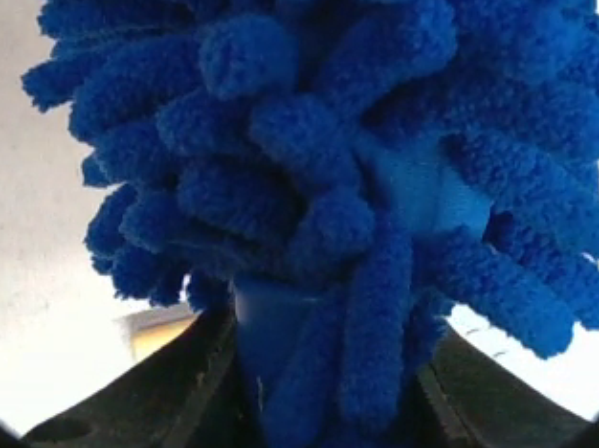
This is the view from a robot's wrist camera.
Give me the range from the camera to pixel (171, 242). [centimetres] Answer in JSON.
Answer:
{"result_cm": 9.9}
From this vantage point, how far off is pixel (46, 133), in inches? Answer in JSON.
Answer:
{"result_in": 11.2}
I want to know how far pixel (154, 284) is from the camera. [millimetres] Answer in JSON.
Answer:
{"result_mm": 112}
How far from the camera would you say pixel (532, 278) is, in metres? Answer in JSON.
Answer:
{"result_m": 0.091}
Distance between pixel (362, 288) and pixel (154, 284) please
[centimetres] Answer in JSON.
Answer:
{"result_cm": 3.7}
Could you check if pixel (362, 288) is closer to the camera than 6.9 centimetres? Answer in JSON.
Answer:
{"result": false}
